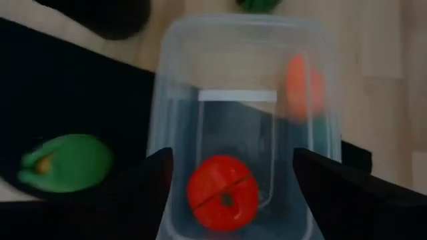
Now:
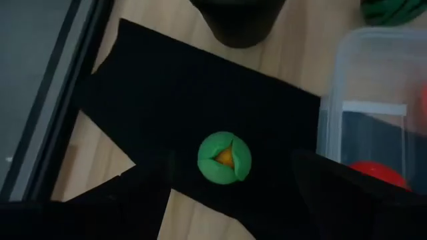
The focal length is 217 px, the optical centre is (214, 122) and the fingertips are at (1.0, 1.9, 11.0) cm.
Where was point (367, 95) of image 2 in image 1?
[234, 83]
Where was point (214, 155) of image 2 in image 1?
[31, 164]
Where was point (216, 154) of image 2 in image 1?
[32, 163]
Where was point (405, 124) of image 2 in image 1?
[275, 109]
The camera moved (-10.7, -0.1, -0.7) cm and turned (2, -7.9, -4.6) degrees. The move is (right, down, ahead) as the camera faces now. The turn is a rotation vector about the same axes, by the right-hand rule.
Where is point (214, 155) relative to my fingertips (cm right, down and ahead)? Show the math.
In image 1: (31, 164)
Lens distortion: small
Corrected for the turn = (31, 164) rotated by (-2, 7.9, 4.6) degrees = (74, 155)
Disparity in x = 74 - 214 = -140 px
Pixels from centre = 74 - 214 = -140 px
Depth = (focal length × move right - pixels from centre × move ahead) / disparity = (217 × (-10.7) - (-140) × (-0.7)) / (-140) = (-2321.9 - 98) / (-140) = -2419.9 / (-140) = 17.3 cm
Right of the camera = (x - centre x) × depth / focal length = (214 - 214) × 17.3 / 217 = 0.0 cm
Down from the camera = (y - centre y) × depth / focal length = (155 - 122) × 17.3 / 217 = 2.6 cm
From the fingertips = (right, down, depth) - fingertips = (0.0, 2.6, 17.3) - (1.0, 1.9, 11.0) = (-1.0, 0.7, 6.3) cm
Between the fingers? no
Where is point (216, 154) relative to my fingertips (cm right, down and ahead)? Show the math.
In image 1: (32, 163)
Lens distortion: small
Corrected for the turn = (32, 163) rotated by (-2, 7.9, 4.6) degrees = (74, 154)
Disparity in x = 74 - 216 = -142 px
Pixels from centre = 74 - 214 = -140 px
Depth = (focal length × move right - pixels from centre × move ahead) / disparity = (217 × (-10.7) - (-140) × (-0.7)) / (-142) = (-2321.9 - 98) / (-142) = -2419.9 / (-142) = 17.0 cm
Right of the camera = (x - centre x) × depth / focal length = (216 - 214) × 17.0 / 217 = 0.2 cm
Down from the camera = (y - centre y) × depth / focal length = (154 - 122) × 17.0 / 217 = 2.5 cm
From the fingertips = (right, down, depth) - fingertips = (0.2, 2.5, 17.0) - (1.0, 1.9, 11.0) = (-0.8, 0.6, 6.0) cm
Between the fingers? no
